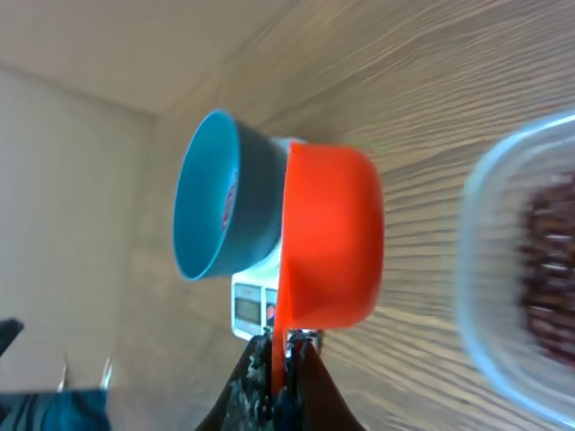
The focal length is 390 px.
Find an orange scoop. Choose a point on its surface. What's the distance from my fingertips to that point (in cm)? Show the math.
Where the fingertips would meet: at (289, 356), depth ≈ 9.5 cm
Orange scoop: at (332, 253), depth ≈ 10.5 cm
Ahead = object depth − fingertip depth = 10.5 − 9.5 = 1.0 cm
Right of the fingertips ≈ 1.1 cm
Down from the fingertips ≈ -2.4 cm
Straight-line distance = √(ahead² + right² + down²) = √(1.0² + 1.1² + (-2.4)²) = 2.8 cm
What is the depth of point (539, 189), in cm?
18.1
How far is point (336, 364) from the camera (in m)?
0.334
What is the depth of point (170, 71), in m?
0.810
